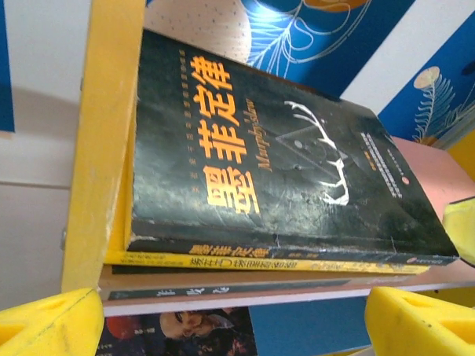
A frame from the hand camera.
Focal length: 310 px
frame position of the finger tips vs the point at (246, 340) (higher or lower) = higher
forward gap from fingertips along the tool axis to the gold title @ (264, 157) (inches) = 3.8
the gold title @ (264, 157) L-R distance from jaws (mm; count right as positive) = 18
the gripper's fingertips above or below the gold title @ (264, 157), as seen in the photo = below
